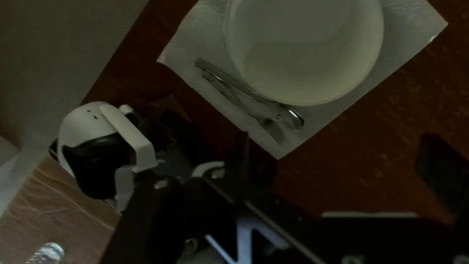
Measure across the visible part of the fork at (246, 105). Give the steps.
Real span ~ 17.5 cm
Edge pixels: (208, 72), (284, 139)
Span in the image = sqrt((284 - 208)**2 + (139 - 72)**2) = 101 px
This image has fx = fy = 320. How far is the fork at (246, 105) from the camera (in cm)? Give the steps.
Distance from the camera = focal length * real span / span in the image = 320 * 17.5 / 101 = 55.4 cm
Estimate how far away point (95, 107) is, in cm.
54.1
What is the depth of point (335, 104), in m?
0.507
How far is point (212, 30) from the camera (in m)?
0.484
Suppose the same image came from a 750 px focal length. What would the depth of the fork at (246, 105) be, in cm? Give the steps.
Distance from the camera = focal length * real span / span in the image = 750 * 17.5 / 101 = 130.0 cm
